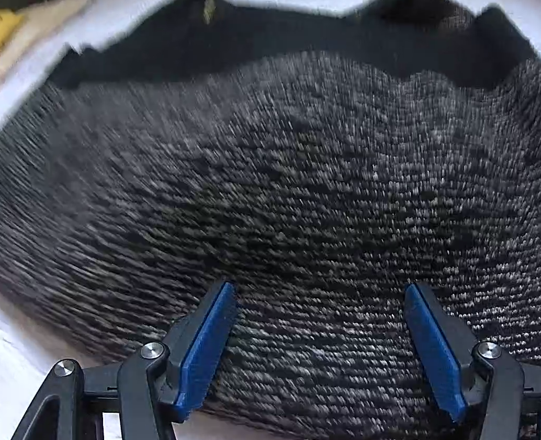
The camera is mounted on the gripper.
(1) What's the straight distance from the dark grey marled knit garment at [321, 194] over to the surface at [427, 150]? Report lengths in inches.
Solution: roughly 2.0 inches
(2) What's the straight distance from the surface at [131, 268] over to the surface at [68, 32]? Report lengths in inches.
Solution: roughly 24.4 inches
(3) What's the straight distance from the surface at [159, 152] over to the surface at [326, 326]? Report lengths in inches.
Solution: roughly 4.1 inches
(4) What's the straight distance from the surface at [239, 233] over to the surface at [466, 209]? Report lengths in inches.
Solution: roughly 3.6 inches
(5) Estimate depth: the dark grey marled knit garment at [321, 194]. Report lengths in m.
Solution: roughly 0.123 meters
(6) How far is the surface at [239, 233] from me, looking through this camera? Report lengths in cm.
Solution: roughly 12.3 centimeters
